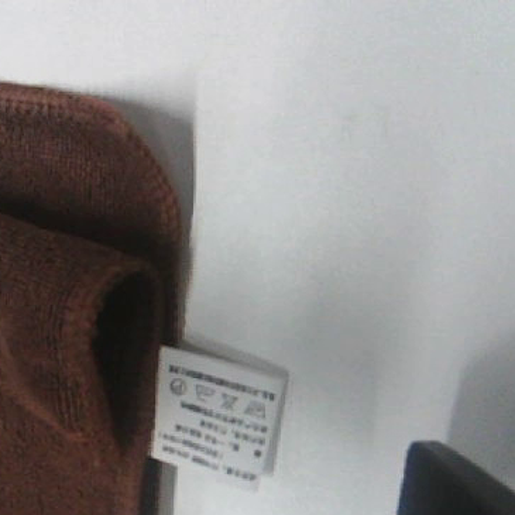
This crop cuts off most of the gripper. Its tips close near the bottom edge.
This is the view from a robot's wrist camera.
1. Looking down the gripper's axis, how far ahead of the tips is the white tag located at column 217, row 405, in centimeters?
2 cm
